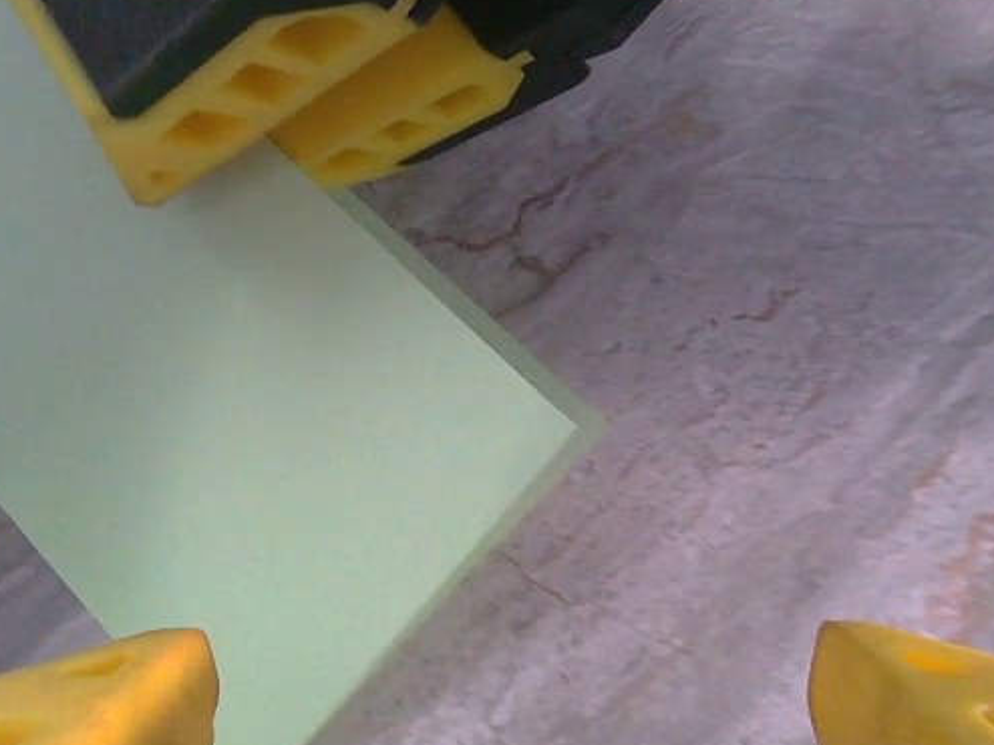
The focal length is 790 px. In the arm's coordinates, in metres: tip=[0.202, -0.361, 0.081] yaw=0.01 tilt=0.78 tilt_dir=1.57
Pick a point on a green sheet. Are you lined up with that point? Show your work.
Green sheet: at (228, 401)
Going straight down, the gripper lands at: (508, 661)
Error right in the image ≈ -0.048 m
Error up in the image ≈ 0.042 m
Image right, in the arm's axes = (cos(yaw), sin(yaw)) = (cos(0.01), sin(0.01)) = (1.000, 0.010)
Image up, in the arm's axes = (-sin(yaw), cos(yaw)) = (-0.010, 1.000)
Move = error right · image right + error up · image up = -0.048 · (1.000, 0.010) + 0.042 · (-0.010, 1.000) = (-0.048, 0.042) m
Goal = tip + move = (0.202, -0.361) + (-0.048, 0.042) = (0.154, -0.319) m
Length of the move = √((-0.048)² + 0.042²) = 0.064 m
Lined up (within 0.02 m)? 0.064 ≥ 0.02, so no
